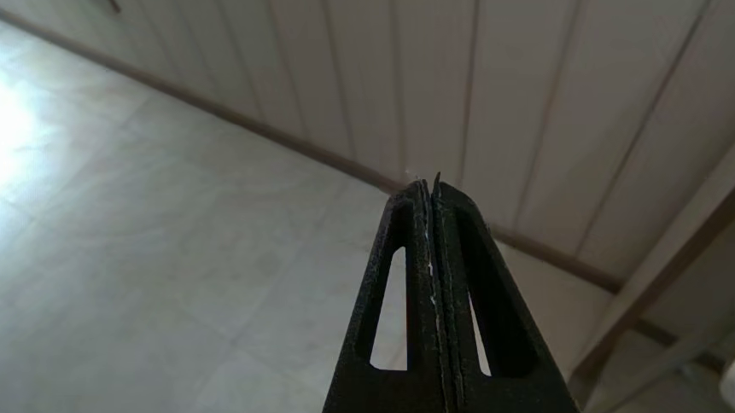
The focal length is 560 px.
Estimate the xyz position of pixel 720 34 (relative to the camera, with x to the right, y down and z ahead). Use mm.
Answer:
(366, -178, 570)

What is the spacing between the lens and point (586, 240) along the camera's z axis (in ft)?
3.236

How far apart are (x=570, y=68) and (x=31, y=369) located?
1.132 m

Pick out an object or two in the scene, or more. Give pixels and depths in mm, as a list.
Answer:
- tiled floor (88, 291): 1190 mm

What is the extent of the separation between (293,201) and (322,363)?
363mm

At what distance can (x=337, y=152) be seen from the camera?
123.6 cm

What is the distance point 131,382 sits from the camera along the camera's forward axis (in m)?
1.073

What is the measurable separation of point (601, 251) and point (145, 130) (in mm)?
1099

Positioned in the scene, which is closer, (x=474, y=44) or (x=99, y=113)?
(x=474, y=44)

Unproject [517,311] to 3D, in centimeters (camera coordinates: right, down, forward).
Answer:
(2.5, 1.7, 9.0)

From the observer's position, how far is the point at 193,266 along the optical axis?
46.61 inches

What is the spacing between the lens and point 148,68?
1.441 m

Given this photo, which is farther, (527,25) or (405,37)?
(405,37)

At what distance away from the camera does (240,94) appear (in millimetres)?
1264

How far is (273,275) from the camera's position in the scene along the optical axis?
45.09 inches

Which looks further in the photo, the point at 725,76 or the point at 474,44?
the point at 474,44

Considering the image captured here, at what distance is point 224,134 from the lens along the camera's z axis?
53.37 inches

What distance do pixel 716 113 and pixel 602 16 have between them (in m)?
0.178
